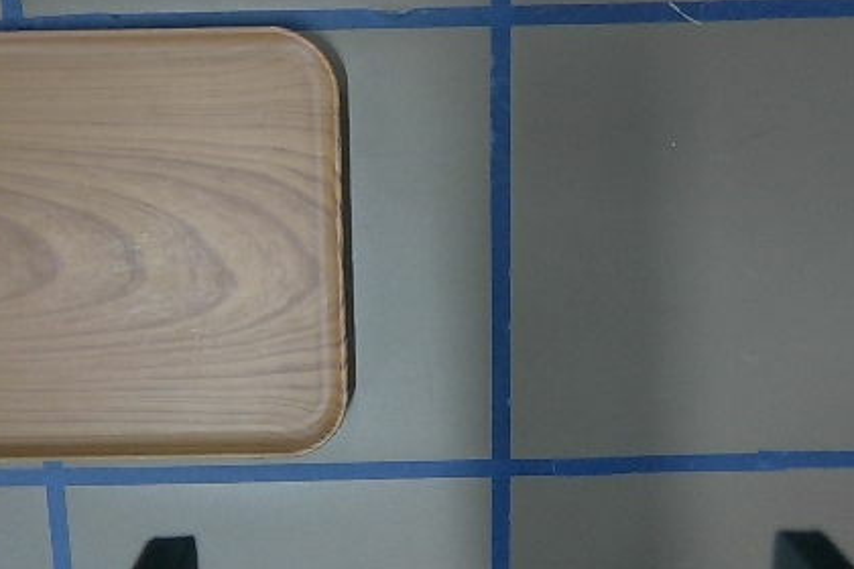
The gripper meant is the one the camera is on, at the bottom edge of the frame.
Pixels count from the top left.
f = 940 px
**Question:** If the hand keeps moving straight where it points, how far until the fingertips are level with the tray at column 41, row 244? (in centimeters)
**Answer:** Approximately 33.0 centimeters.

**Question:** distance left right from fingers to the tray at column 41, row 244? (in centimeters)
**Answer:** 20.4 centimeters to the left.

